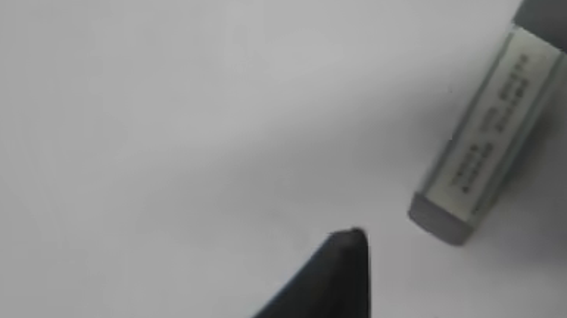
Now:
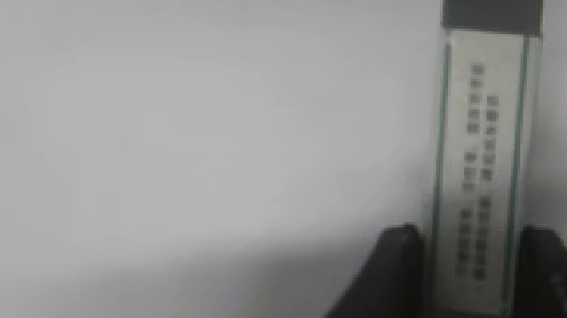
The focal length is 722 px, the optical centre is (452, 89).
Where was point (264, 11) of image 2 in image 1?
out of view
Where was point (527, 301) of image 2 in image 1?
on the gripper
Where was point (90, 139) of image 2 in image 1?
out of view
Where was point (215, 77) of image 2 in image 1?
out of view
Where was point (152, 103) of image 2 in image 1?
out of view
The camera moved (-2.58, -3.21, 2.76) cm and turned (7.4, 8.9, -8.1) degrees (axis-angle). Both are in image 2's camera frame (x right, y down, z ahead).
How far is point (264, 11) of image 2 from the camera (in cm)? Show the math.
Match in image 1: out of view, so can't triangulate
Depth ≈ 14.0 cm
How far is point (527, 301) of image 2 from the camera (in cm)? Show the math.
Match in image 1: it moves with the camera, so can't triangulate
Depth ≈ 10.1 cm
